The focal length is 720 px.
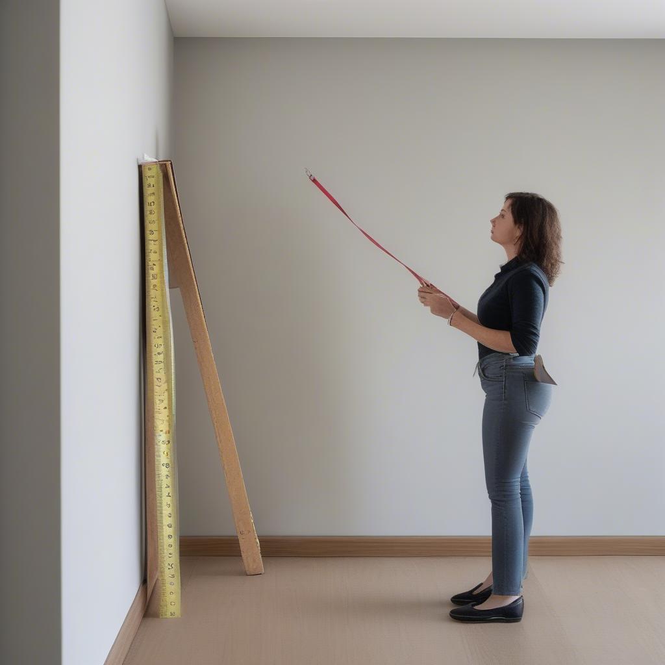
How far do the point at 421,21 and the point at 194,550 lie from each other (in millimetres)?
2415

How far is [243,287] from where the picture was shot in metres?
3.13

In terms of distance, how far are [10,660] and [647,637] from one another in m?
1.94

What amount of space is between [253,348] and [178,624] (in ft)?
3.85

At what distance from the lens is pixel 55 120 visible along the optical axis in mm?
1514

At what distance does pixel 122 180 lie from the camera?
2141 mm

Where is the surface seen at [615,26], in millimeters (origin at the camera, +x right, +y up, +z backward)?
(1166, 1262, -2965)

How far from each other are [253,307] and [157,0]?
1.26 m

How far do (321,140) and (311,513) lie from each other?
1.63 m

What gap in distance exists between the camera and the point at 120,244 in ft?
6.93

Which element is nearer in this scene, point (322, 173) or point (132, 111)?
point (132, 111)

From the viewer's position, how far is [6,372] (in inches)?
59.8

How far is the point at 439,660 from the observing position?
220 centimetres

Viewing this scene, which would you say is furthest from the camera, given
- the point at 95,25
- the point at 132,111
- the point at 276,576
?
the point at 276,576

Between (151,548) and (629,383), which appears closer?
(151,548)

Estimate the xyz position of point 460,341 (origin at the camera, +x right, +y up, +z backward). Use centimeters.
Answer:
(56, -4, -316)

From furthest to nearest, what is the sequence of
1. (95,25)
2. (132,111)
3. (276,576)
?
(276,576) → (132,111) → (95,25)

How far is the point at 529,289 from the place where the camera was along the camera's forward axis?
233 centimetres

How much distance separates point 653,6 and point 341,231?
58.8 inches

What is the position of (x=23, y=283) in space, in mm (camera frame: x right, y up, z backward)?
(-648, 103, -1507)

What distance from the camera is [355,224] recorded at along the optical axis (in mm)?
3055

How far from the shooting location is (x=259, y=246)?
313cm

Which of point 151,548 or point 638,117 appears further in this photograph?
point 638,117
